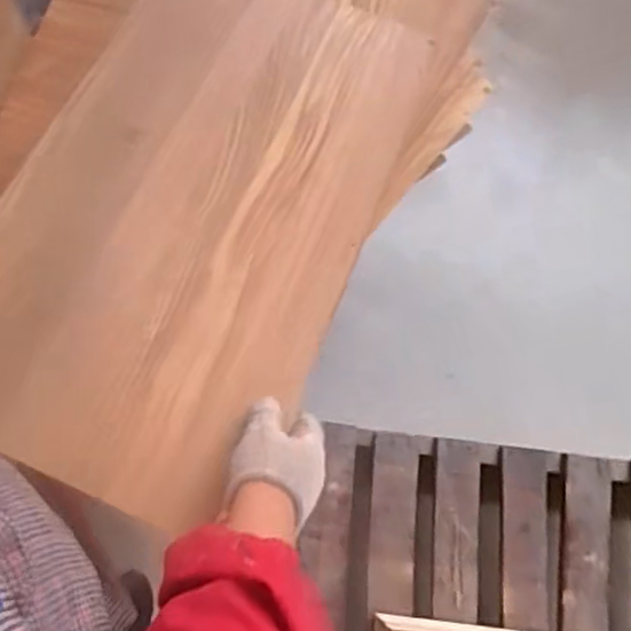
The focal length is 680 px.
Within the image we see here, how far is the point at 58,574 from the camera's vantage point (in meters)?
0.41

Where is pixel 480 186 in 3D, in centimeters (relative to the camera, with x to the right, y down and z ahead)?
(30.6, -25.2, 137.2)

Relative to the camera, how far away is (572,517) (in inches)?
48.60

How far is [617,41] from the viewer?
157.5cm

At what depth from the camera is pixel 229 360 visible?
596mm

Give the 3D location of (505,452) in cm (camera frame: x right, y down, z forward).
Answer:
(31.5, 23.5, 125.3)

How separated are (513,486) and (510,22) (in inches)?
36.72

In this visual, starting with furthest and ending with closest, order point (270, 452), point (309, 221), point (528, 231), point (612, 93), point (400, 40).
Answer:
1. point (612, 93)
2. point (528, 231)
3. point (400, 40)
4. point (309, 221)
5. point (270, 452)

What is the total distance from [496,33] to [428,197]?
1.215 ft

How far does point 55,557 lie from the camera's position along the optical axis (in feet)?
1.36

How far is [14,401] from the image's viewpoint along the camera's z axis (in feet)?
1.76

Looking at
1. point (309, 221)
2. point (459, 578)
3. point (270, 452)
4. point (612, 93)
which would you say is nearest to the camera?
point (270, 452)

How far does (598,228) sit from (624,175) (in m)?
0.14

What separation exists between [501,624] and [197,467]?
0.83 metres

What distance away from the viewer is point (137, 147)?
26.81 inches

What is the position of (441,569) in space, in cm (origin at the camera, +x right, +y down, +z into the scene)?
(19.9, 42.3, 120.1)

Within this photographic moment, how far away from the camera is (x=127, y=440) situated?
1.804 ft

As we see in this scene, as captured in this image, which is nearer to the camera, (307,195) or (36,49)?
(307,195)

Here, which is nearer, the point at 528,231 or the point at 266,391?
the point at 266,391

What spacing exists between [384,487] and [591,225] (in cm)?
65.0

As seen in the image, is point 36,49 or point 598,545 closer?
point 36,49

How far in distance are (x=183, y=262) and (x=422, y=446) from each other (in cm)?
74.0

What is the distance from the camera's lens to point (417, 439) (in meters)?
1.25
